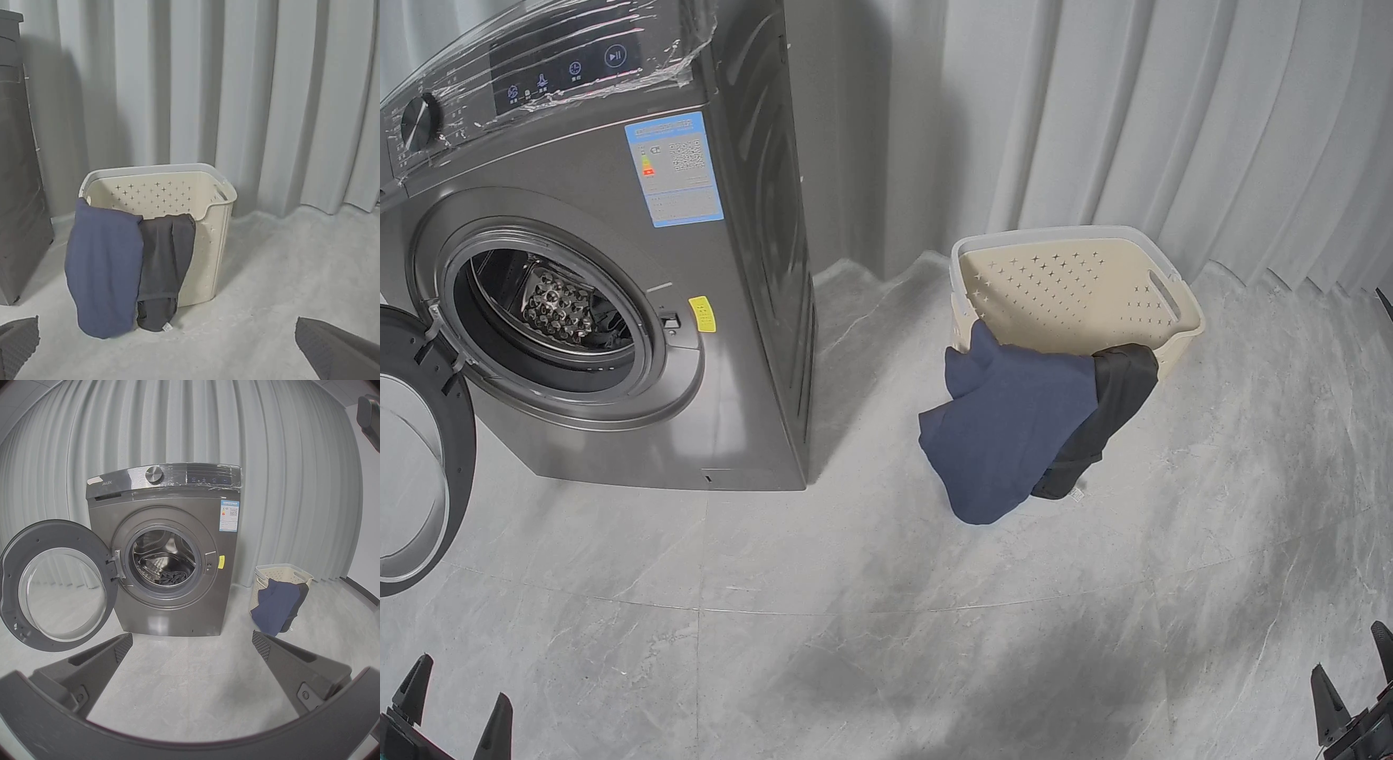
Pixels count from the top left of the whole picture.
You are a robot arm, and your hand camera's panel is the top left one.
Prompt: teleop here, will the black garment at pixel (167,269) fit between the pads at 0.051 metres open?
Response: No

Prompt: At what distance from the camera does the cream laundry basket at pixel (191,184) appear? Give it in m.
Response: 0.865 metres

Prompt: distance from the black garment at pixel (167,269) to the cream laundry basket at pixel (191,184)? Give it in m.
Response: 0.323 metres

